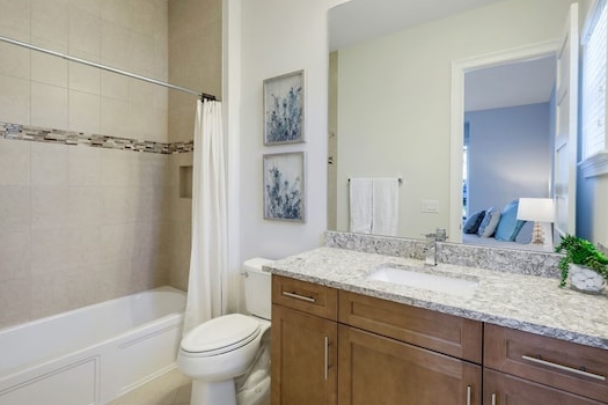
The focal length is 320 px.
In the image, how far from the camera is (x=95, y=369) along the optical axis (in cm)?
187

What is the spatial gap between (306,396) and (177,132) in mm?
2355

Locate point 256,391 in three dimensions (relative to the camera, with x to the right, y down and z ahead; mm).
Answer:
(-282, 1146, 1962)

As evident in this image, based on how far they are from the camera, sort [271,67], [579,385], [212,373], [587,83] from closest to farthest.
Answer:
[579,385] < [587,83] < [212,373] < [271,67]

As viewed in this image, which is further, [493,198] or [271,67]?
[271,67]

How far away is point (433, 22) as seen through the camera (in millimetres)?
1540

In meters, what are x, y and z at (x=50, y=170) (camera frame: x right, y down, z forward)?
(-1.76, -0.23, 2.29)

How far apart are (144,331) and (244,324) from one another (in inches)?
28.8

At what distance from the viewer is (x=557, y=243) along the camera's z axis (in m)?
1.30

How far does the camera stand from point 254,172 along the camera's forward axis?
7.66ft

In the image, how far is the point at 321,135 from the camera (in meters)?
1.95

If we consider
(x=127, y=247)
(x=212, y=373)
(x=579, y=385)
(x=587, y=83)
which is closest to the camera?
(x=579, y=385)

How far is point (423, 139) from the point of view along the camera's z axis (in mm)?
1614

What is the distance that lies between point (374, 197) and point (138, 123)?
2.14m

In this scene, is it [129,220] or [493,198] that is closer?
[493,198]

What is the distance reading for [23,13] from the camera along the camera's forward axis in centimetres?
214

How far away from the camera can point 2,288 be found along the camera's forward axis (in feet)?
6.92

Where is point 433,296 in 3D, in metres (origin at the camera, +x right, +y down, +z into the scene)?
(0.45, 0.33, 1.09)

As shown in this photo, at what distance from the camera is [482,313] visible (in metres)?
0.95

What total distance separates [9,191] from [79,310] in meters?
0.95

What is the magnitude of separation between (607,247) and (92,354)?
255 centimetres

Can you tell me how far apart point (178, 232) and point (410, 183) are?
2.10 m
